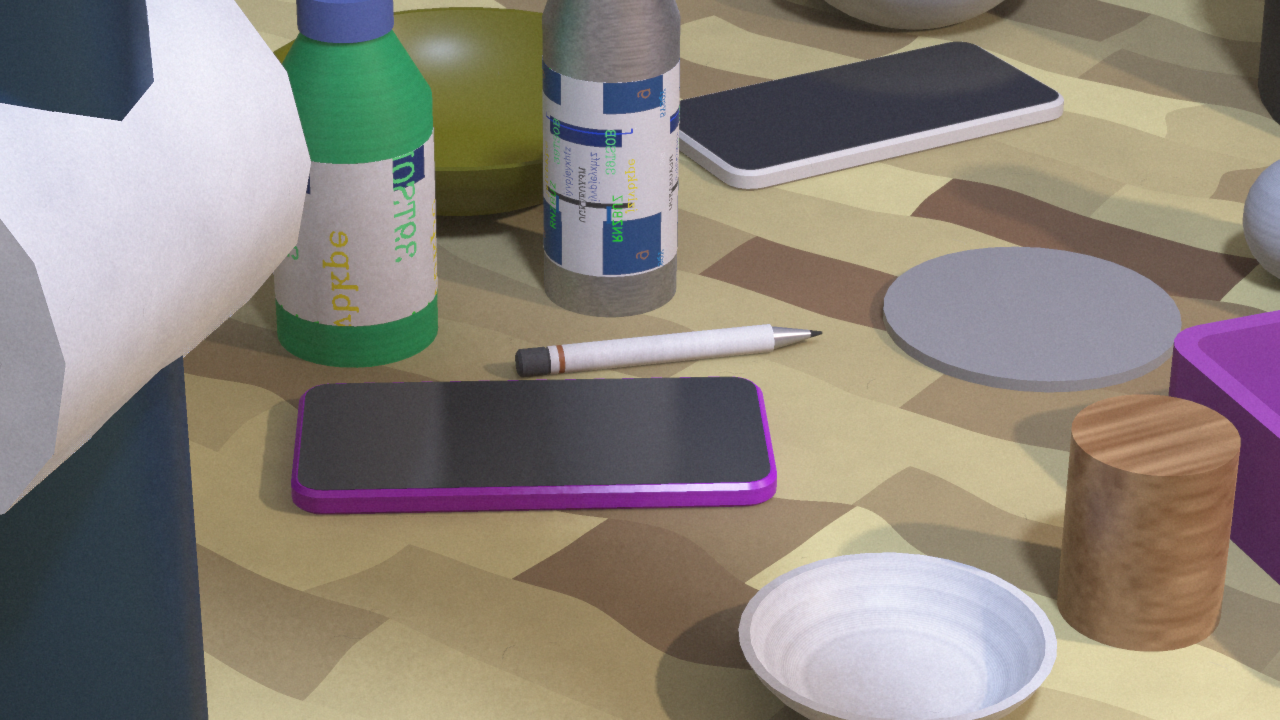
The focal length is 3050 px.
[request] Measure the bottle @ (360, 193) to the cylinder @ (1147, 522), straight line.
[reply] 27.6 centimeters.
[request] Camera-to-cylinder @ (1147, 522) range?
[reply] 81.6 centimeters.
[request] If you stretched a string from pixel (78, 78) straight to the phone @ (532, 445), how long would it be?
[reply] 35.8 centimeters.
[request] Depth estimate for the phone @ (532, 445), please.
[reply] 91.6 centimeters.
